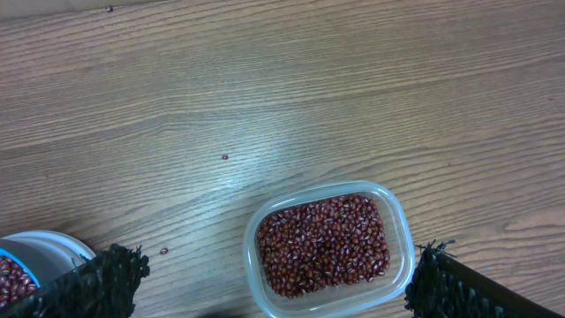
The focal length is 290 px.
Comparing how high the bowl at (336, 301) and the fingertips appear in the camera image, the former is lower.
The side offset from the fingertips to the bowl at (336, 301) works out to 5.3cm right.
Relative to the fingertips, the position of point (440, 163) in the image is higher.
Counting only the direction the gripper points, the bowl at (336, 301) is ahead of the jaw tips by 11.9cm.
